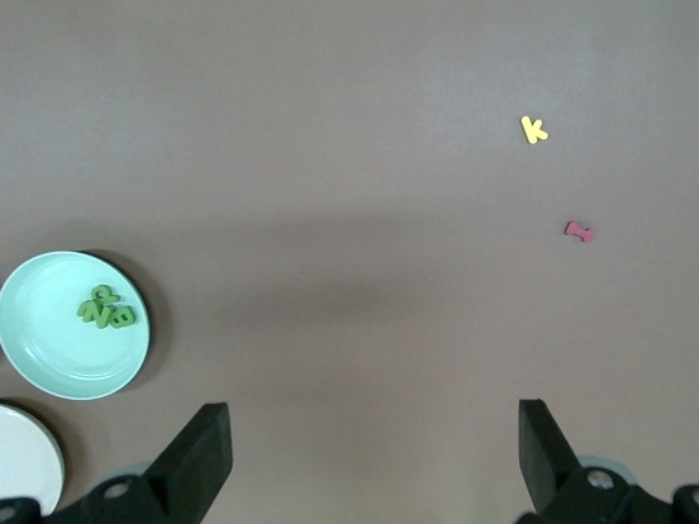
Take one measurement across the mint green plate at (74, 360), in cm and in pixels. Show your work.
True size ~ 19.6 cm
Edge pixels: (74, 252), (74, 399)
Size in the image = 399 - 252 = 147 px
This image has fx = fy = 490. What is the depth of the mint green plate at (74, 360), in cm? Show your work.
Depth = focal length * true size / size in the image = 490 * 19.6 / 147 = 65.3 cm
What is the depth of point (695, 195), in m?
0.59
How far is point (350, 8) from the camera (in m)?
0.57
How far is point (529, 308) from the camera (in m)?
0.62
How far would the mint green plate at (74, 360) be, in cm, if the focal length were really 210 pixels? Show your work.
Depth = focal length * true size / size in the image = 210 * 19.6 / 147 = 28.0 cm
